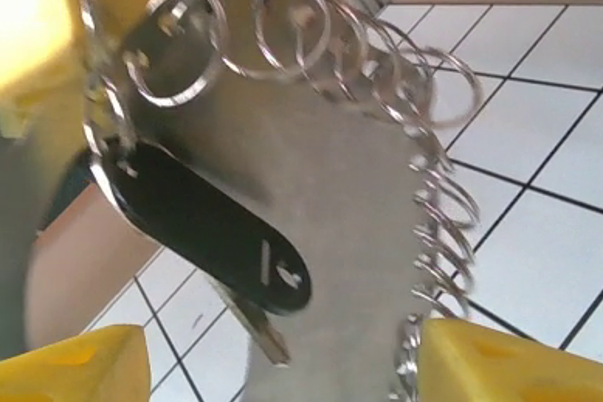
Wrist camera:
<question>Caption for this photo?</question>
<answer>Metal rings and a black tag above a tiled surface</answer>
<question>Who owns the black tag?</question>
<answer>The photo can't show who owns it.</answer>
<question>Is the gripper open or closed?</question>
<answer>Open</answer>
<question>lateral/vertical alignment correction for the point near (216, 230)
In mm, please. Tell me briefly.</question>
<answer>Shift it 12 mm left and 3 mm up.</answer>
